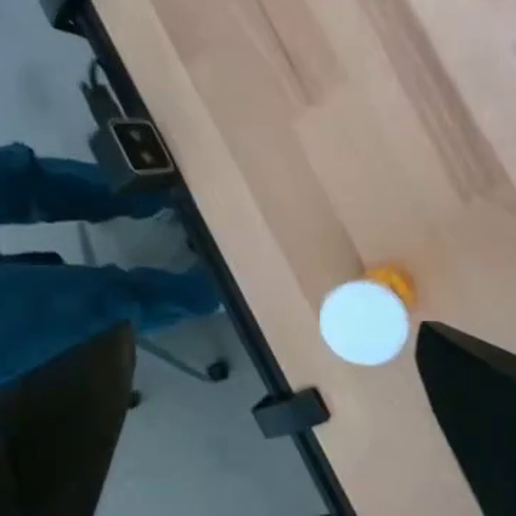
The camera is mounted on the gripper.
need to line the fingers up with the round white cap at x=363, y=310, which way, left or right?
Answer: Right, no doubt.
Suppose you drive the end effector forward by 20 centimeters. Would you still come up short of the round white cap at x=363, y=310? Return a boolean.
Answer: false
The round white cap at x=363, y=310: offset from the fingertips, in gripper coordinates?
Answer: It's 5.9 centimeters right, 5.3 centimeters down and 12.1 centimeters forward.
